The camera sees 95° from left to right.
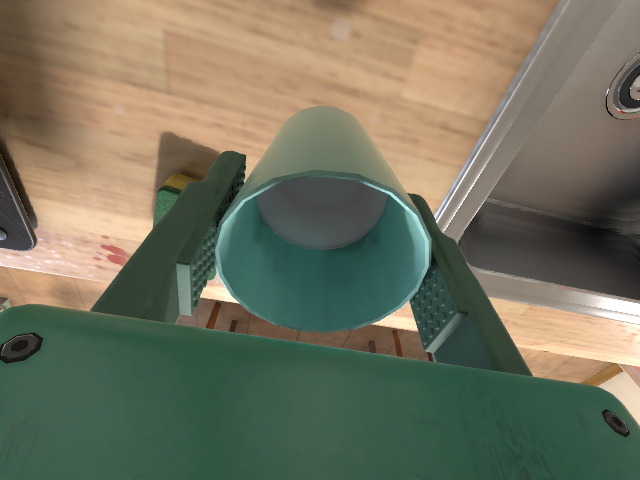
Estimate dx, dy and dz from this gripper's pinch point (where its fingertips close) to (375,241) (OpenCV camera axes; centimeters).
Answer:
(2.6, 2.6, -0.1)

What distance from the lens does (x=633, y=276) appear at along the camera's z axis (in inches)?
16.44

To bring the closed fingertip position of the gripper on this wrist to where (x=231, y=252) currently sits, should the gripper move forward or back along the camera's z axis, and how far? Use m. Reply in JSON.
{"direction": "back", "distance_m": 0.034}

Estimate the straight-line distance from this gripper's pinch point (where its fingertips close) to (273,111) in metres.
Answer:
0.12

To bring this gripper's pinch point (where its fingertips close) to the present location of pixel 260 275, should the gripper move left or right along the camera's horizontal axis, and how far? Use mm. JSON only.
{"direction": "left", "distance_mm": 27}

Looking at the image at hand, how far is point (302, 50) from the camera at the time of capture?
0.687ft

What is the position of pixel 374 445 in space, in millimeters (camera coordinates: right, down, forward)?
(7, 28, 40)

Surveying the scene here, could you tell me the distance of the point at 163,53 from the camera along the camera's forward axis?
21.1 centimetres

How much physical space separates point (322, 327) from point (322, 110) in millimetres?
104

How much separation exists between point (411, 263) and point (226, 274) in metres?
0.07

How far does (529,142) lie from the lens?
42.1cm

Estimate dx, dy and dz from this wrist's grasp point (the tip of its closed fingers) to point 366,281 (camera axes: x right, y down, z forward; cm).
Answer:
(2.0, 4.4, -1.1)

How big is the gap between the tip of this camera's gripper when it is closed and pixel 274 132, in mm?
126

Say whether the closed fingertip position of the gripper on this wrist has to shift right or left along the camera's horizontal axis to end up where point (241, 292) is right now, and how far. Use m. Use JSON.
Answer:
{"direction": "left", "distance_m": 0.032}

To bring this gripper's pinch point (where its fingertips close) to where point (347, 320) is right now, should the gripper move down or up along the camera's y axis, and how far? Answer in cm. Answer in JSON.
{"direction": "down", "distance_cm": 5.9}

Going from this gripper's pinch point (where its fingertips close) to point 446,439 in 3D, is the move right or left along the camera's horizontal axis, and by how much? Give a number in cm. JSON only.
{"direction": "right", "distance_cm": 1.7}

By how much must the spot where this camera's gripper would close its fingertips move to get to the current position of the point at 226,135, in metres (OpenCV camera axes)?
(-0.080, -0.062, 0.102)

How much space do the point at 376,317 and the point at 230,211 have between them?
0.07 metres

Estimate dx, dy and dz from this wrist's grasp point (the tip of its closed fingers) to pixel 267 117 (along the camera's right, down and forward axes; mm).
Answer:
(-44, -74, 93)

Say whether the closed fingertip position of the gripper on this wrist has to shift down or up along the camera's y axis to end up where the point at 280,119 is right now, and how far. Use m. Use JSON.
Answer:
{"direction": "up", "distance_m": 0.073}
